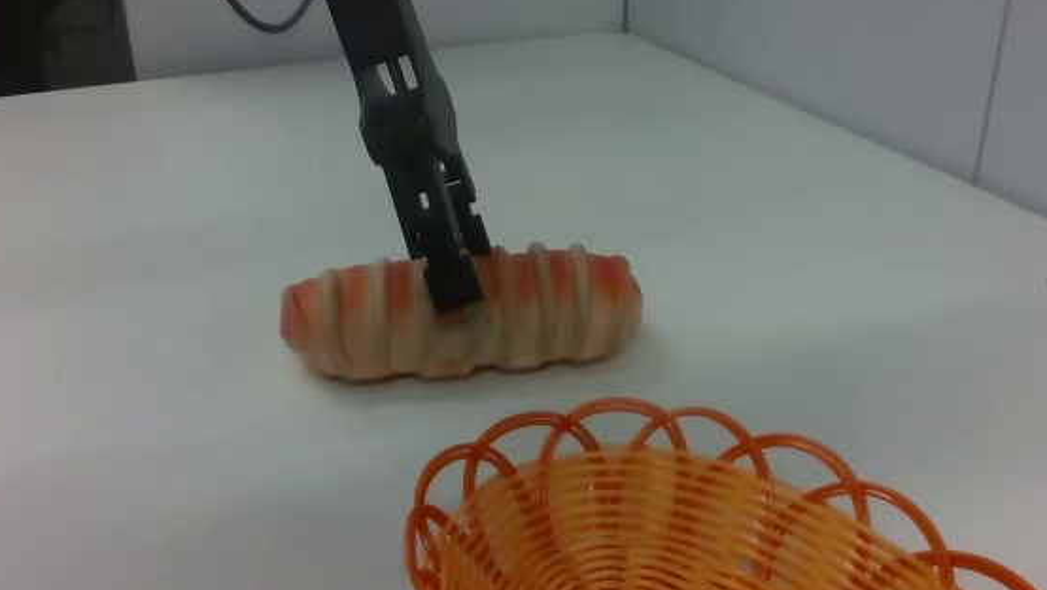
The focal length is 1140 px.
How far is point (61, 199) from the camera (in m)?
0.643
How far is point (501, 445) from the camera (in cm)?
41.1
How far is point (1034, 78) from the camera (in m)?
0.608
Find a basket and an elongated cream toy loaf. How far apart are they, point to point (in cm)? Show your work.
Basket: at (605, 579), depth ≈ 32.7 cm
Elongated cream toy loaf: at (361, 324), depth ≈ 43.2 cm
Gap in the image plane ≈ 10.9 cm
Depth gap = 43.2 − 32.7 = 10.5 cm
Straight-line distance = √(gap in the image plane² + depth gap²) = √(10.9² + 10.5²) = 15.1 cm
